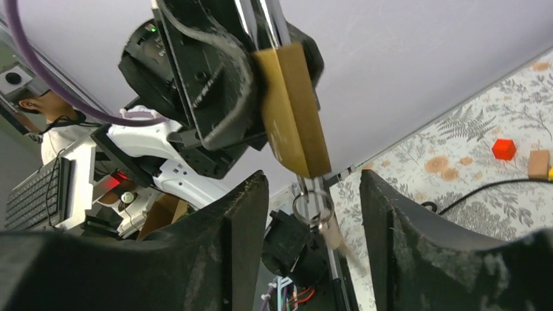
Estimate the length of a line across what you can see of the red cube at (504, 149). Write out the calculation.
True size ≈ 3.7 cm
Opposite edges: (492, 149), (515, 149)
Apparent size = 515 − 492 = 23 px
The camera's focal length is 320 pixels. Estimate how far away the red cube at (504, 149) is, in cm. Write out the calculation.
Depth = focal length × true size / apparent size = 320 × 3.7 / 23 = 51.5 cm
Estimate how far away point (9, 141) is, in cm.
210.9
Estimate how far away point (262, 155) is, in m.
0.806
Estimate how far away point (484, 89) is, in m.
0.758
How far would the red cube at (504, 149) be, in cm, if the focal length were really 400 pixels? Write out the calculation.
Depth = focal length × true size / apparent size = 400 × 3.7 / 23 = 64.3 cm
